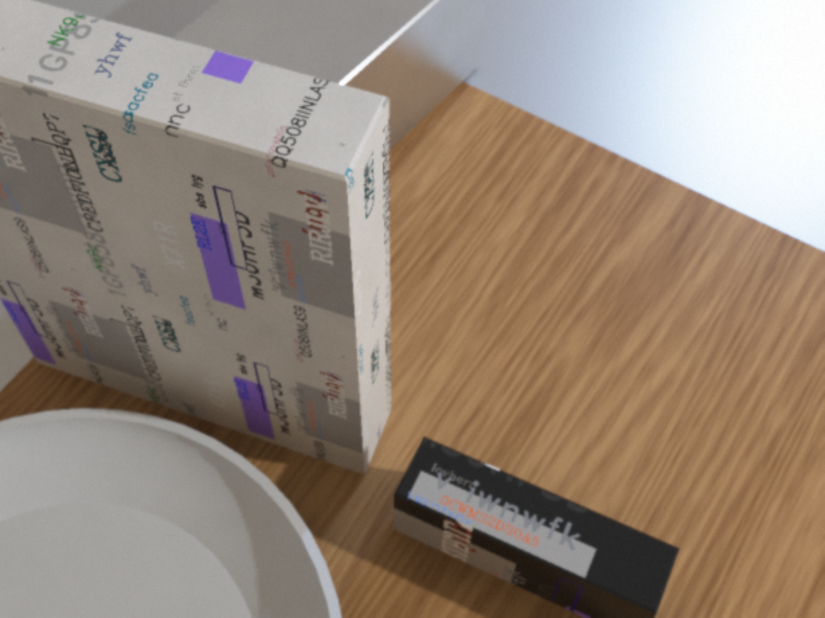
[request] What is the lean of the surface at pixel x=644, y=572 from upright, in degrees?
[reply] roughly 90°
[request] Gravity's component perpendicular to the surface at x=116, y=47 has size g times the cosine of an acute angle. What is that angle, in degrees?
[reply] roughly 0°
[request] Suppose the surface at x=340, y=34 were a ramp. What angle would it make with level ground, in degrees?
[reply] roughly 0°
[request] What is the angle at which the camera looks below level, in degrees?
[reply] roughly 58°
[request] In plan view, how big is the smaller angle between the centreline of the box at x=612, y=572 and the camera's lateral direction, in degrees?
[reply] roughly 25°
